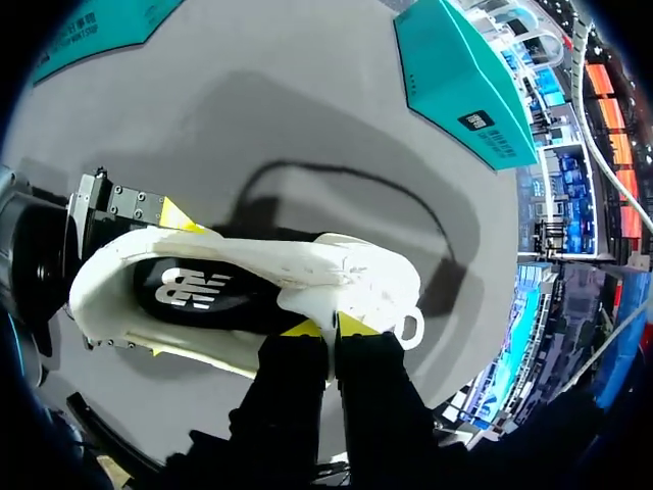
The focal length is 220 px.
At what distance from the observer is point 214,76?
0.164 meters

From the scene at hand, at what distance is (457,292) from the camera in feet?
1.129

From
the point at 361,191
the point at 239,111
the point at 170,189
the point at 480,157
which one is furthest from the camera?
the point at 480,157

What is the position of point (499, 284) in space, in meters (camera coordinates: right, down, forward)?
(0.469, 0.137, 0.456)

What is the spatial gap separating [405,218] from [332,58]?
24.9 centimetres

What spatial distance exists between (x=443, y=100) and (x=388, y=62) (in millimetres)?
120

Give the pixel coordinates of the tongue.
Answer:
(357, 277)

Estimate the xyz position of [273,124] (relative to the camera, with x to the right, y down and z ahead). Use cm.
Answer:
(-5.9, -11.6, 19.9)

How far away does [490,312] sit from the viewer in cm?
43.6

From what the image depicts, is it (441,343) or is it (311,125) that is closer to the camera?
(311,125)

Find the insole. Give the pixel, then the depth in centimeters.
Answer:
(195, 291), 13.5 centimeters

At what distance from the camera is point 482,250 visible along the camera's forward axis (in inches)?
15.34

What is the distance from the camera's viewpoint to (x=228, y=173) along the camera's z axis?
0.596ft

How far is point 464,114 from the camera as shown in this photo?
0.263 m

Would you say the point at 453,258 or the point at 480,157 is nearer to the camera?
the point at 453,258

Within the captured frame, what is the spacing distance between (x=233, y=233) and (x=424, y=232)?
0.832 feet

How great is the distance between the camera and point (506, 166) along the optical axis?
1.302 feet

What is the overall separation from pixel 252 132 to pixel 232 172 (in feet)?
0.153

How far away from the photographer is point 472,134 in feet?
1.027
